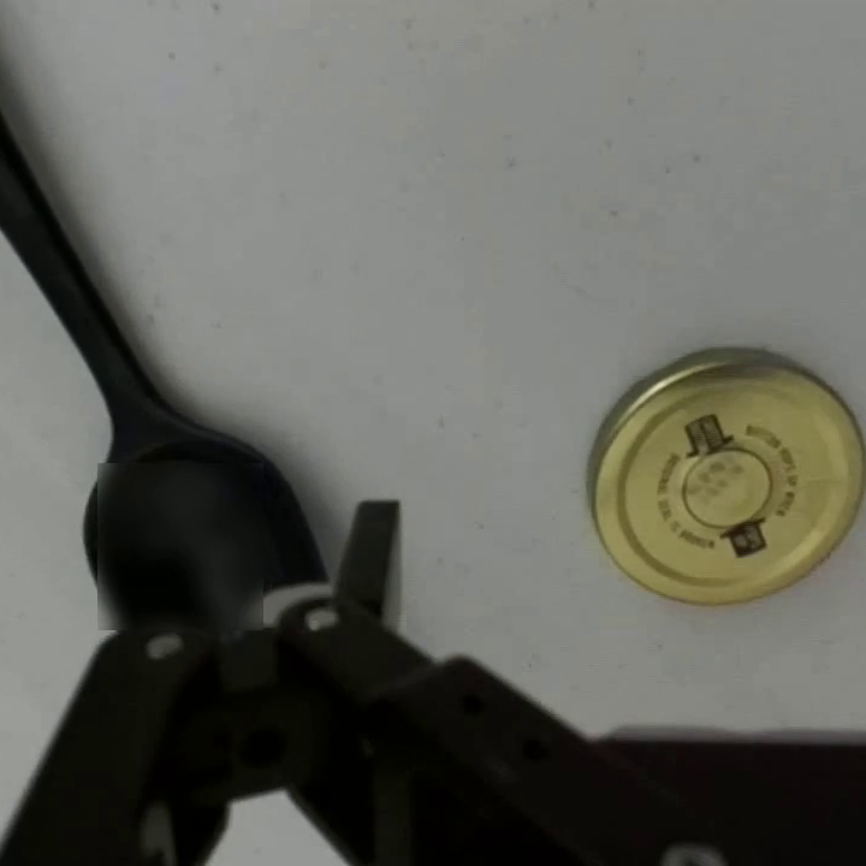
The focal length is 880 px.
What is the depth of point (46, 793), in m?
0.084
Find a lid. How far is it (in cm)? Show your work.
Location: (728, 478)
Edges: (588, 476), (865, 476)
Size in the image = 865 - 588 = 277 px
True size: about 6.9 cm
Distance = focal length * true size / size in the image = 880 * 6.9 / 277 = 21.9 cm
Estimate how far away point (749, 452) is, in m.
0.218
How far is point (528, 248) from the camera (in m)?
0.202
